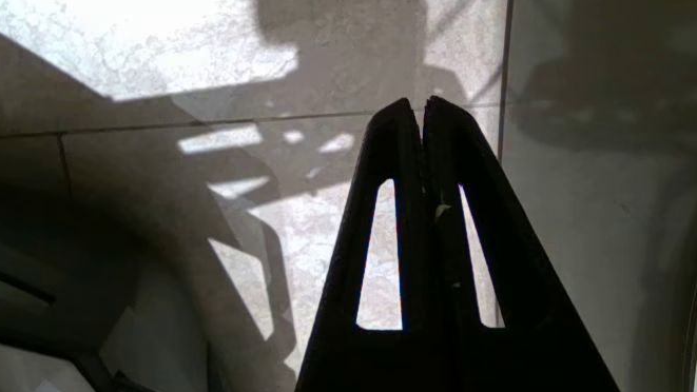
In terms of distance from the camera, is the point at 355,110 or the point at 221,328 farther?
the point at 221,328

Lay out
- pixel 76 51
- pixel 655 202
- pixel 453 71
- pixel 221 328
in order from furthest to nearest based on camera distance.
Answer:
pixel 221 328, pixel 453 71, pixel 76 51, pixel 655 202

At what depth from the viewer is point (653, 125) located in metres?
0.354

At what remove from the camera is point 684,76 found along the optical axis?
32.3 cm

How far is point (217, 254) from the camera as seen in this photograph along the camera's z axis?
0.614 meters

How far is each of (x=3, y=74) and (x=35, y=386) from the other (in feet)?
0.830

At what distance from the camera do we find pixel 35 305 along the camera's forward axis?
0.365m

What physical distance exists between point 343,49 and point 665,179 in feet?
0.885

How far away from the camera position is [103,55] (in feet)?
1.652

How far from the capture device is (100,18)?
1.603 ft

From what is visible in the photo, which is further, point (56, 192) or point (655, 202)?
point (56, 192)

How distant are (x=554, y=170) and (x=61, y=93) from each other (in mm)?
367

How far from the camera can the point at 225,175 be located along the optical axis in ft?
1.881

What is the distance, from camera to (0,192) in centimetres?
54.1

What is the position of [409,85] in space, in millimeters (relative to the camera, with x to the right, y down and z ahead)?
(50, -92, 558)

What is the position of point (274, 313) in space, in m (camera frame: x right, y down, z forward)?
(-0.069, 0.109, 0.661)

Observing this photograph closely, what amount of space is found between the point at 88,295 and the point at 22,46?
20.7cm

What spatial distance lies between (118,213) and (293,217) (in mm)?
146

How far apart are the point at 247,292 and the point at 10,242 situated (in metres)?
0.233

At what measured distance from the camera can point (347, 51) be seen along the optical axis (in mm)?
533

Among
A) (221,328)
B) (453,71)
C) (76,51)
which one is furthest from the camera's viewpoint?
(221,328)

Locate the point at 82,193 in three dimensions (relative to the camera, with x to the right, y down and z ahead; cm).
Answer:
(-21.5, -0.3, 56.1)

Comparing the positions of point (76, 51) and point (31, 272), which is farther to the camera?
point (76, 51)
